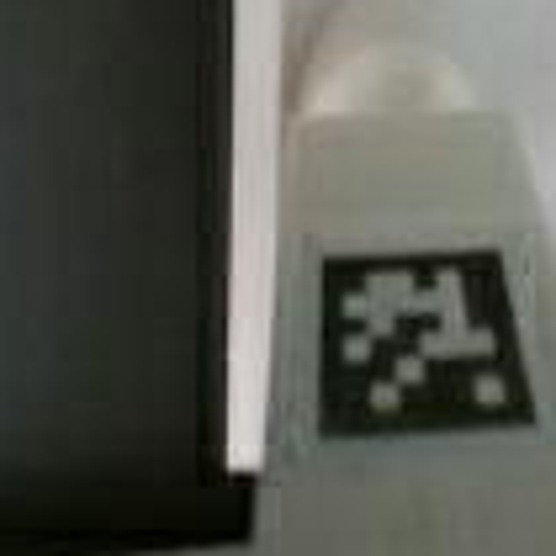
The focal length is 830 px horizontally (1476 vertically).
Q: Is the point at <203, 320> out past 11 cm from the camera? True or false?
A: true
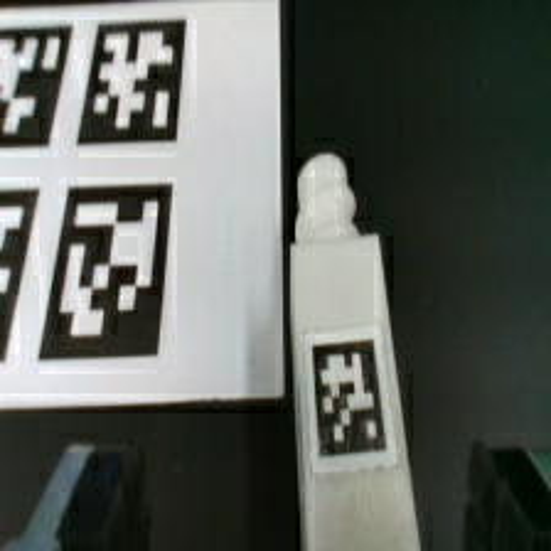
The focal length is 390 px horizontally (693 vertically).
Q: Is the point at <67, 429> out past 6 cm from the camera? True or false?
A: true
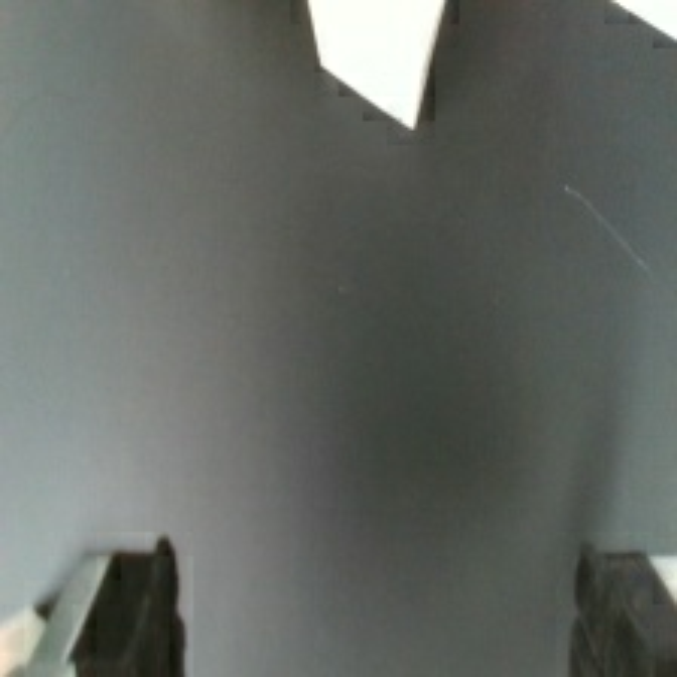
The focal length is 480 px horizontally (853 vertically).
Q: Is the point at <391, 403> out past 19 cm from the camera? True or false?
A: false
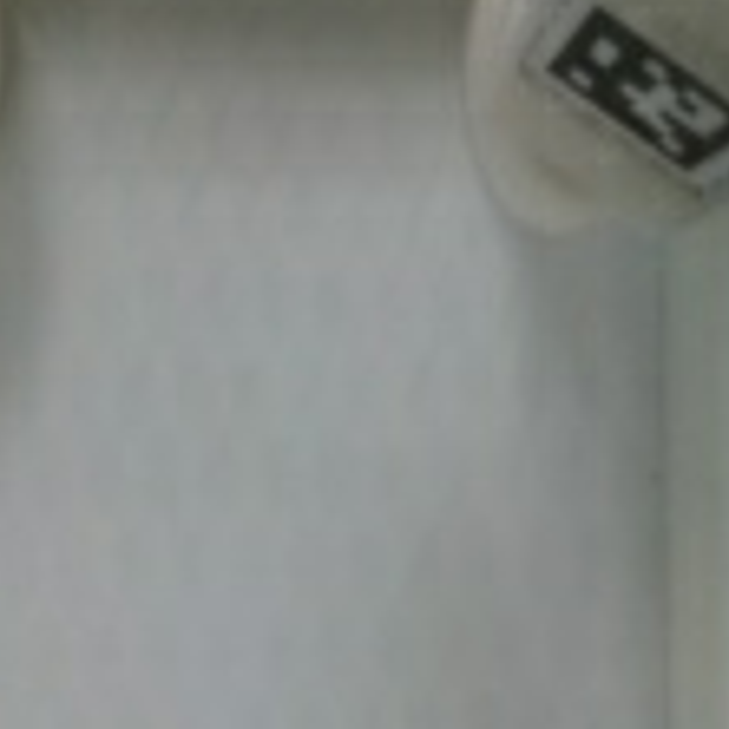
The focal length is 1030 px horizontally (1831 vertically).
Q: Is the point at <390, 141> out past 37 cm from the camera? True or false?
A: false
